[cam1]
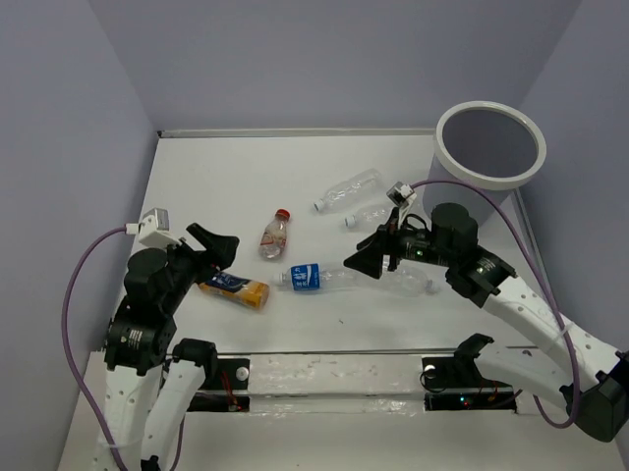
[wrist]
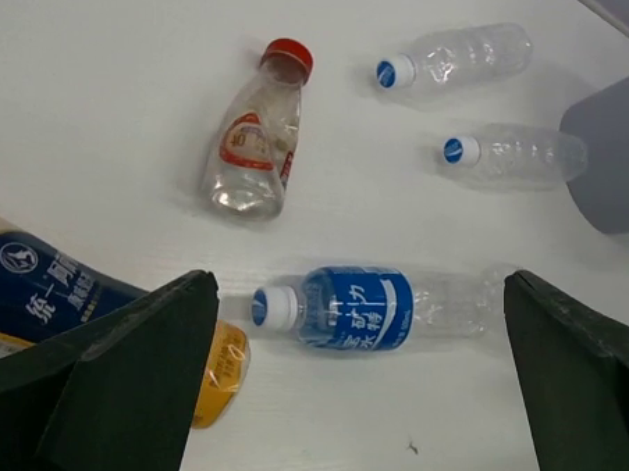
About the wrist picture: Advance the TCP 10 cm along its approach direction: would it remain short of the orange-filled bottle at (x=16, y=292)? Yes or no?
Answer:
no
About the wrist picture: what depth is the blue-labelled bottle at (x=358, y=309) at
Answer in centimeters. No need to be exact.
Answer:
38 cm
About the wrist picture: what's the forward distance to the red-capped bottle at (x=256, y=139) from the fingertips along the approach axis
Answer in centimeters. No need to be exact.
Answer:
19 cm
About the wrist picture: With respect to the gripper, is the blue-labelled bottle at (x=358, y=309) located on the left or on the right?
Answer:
left
